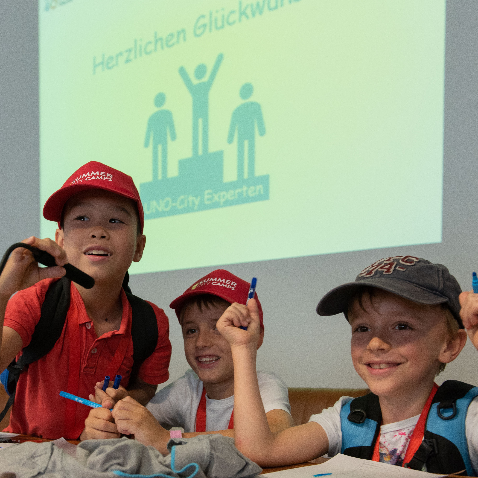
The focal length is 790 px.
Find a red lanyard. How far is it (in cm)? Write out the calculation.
Pixel: (75, 369)
Endpoints: (68, 438), (121, 299)
Span in pixels = √((121 − 68)² + (438 − 299)²) = 149 px
True span ≈ 31.7 cm
Distance = focal length × true span ÷ span in pixels = 790 × 31.7 ÷ 149 = 168.1 cm
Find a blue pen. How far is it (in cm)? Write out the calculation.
Pixel: (81, 400)
Endpoints: (60, 393), (112, 410)
Span in pixels = √((112 − 60)² + (410 − 393)²) = 55 px
True span ≈ 10.2 cm
Distance = focal length × true span ÷ span in pixels = 790 × 10.2 ÷ 55 = 146.5 cm
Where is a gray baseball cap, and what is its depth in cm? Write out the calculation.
Pixel: (400, 284)
Endpoints: (321, 299), (457, 281)
Span in pixels = √((457 − 321)² + (299 − 281)²) = 137 px
True span ≈ 24.8 cm
Distance = focal length × true span ÷ span in pixels = 790 × 24.8 ÷ 137 = 143.0 cm
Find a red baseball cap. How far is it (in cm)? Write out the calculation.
Pixel: (92, 182)
Endpoints: (49, 197), (133, 182)
Span in pixels = √((133 − 49)² + (197 − 182)²) = 85 px
True span ≈ 18.4 cm
Distance = focal length × true span ÷ span in pixels = 790 × 18.4 ÷ 85 = 171.0 cm
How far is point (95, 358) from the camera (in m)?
1.70
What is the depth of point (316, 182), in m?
2.32
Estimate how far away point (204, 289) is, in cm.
176.1
